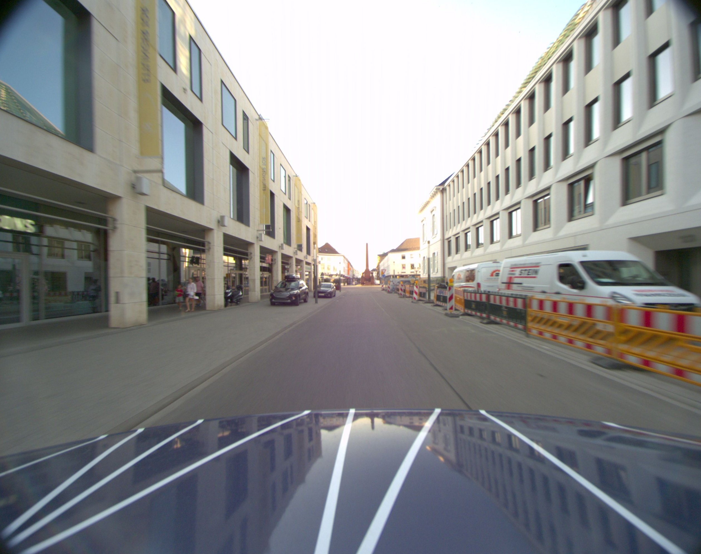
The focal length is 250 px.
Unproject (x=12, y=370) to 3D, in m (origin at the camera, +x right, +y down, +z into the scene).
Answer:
(-6.42, 1.77, 4.81)

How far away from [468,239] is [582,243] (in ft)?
44.4

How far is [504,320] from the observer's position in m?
7.46

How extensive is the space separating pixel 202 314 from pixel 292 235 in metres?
16.4

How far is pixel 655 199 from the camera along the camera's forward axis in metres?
8.96

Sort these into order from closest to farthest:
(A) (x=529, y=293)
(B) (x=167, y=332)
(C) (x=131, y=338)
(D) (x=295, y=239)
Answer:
1. (C) (x=131, y=338)
2. (B) (x=167, y=332)
3. (A) (x=529, y=293)
4. (D) (x=295, y=239)

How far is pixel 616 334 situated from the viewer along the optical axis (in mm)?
4266

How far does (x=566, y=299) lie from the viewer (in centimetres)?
725

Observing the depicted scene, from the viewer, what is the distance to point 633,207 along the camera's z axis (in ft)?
31.4

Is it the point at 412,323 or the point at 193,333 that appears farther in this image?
the point at 412,323

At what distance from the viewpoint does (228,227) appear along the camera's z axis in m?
14.7

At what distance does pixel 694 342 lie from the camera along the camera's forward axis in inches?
128

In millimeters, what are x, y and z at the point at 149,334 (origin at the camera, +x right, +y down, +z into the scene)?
(-6388, 1829, 8039)

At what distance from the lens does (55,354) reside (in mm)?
5850

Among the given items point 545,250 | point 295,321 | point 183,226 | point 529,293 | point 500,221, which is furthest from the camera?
point 500,221

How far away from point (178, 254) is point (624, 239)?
82.9 feet

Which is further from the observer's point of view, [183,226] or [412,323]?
[183,226]

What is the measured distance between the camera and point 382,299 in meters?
21.7

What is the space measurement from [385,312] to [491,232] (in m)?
13.4

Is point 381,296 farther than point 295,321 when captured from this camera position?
Yes

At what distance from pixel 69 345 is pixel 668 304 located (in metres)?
14.7

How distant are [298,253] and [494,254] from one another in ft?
63.1

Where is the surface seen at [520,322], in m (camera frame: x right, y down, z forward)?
(4.53, 1.21, 6.68)
